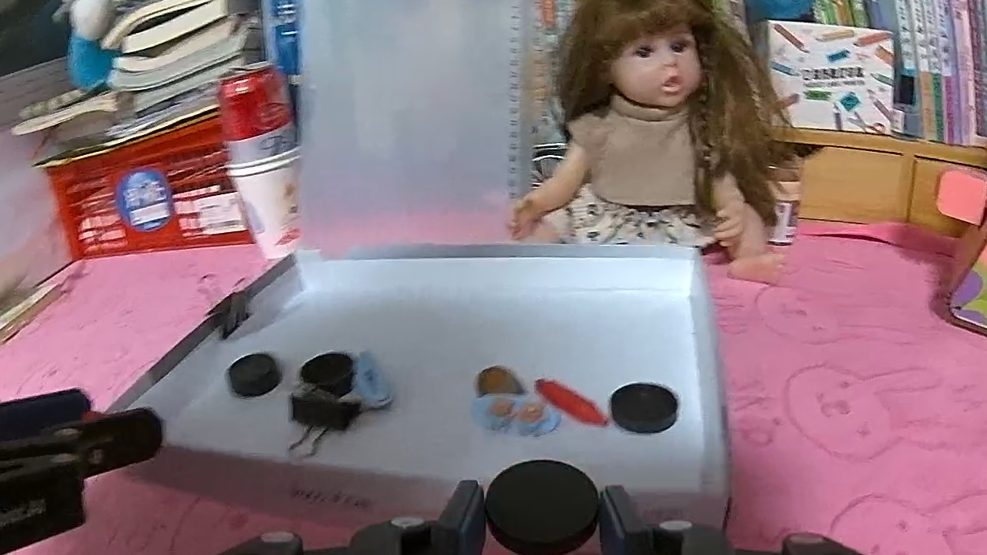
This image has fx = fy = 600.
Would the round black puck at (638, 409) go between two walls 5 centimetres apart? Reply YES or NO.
YES
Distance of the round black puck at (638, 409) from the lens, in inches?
10.9 inches
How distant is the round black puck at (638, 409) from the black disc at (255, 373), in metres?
0.217 metres
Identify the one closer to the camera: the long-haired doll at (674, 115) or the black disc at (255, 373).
the black disc
